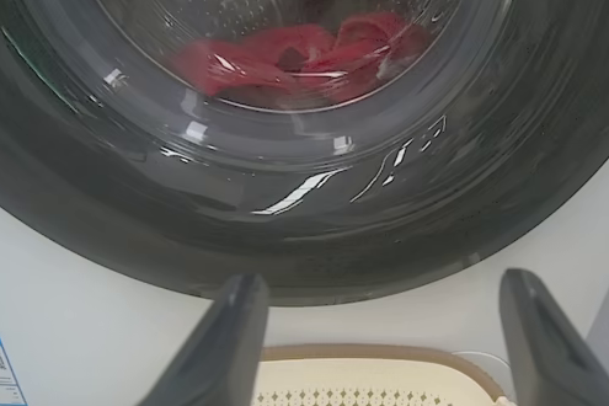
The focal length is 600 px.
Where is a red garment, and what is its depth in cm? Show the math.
Location: (298, 60)
Edge pixels: (191, 83), (424, 47)
Size in the image = sqrt((424 - 191)^2 + (83 - 47)^2) = 236 px
True size: about 18.8 cm
Depth = focal length * true size / size in the image = 600 * 18.8 / 236 = 47.8 cm
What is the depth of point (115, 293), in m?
0.487
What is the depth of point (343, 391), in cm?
55.2
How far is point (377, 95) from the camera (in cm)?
44.9
